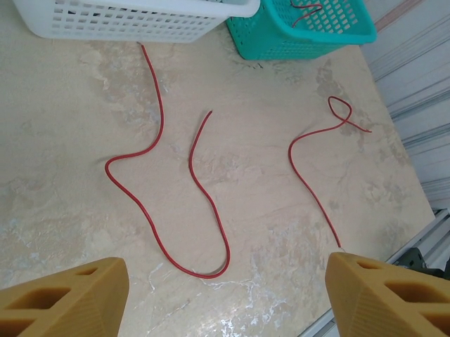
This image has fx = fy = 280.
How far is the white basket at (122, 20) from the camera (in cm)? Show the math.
Actual span ~ 19.9 cm
Opposite edges: (24, 21), (223, 21)
Span in the image = 223 - 24 = 199 px
Distance = focal length * actual span / span in the image = 280 * 19.9 / 199 = 28.0 cm
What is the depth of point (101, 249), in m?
0.251
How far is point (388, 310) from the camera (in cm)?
6.0
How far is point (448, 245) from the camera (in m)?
0.593
